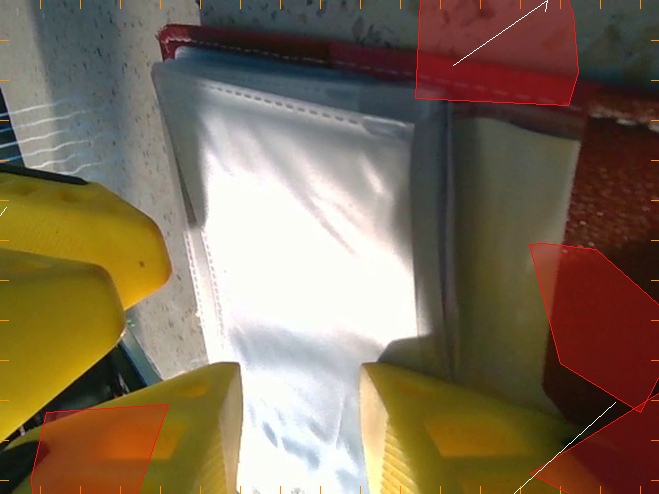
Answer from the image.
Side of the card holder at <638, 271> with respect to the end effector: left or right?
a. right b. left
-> a
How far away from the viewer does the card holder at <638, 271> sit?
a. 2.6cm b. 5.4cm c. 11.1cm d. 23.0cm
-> b
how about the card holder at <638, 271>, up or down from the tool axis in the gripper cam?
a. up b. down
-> a
